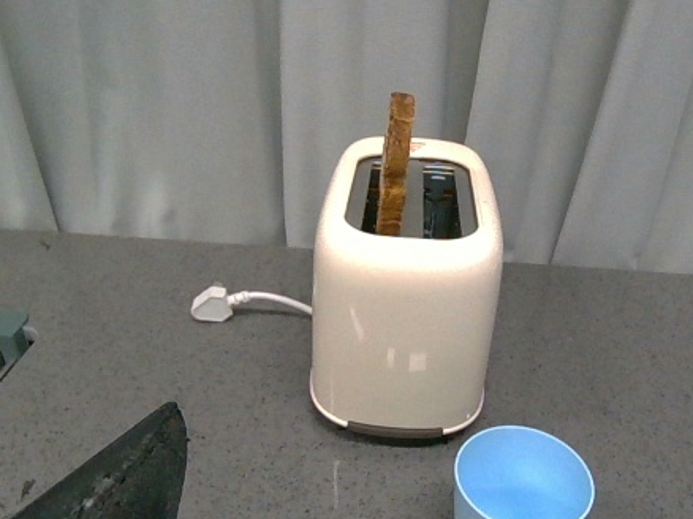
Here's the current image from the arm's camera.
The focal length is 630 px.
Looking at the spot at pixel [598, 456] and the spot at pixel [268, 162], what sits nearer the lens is the spot at pixel [598, 456].
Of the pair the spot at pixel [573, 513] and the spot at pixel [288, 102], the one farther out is the spot at pixel [288, 102].
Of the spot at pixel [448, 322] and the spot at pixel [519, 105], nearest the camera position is the spot at pixel [448, 322].
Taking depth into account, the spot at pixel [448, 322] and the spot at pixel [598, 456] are 0.173 meters apart.
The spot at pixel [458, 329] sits 0.413 meters from the camera.
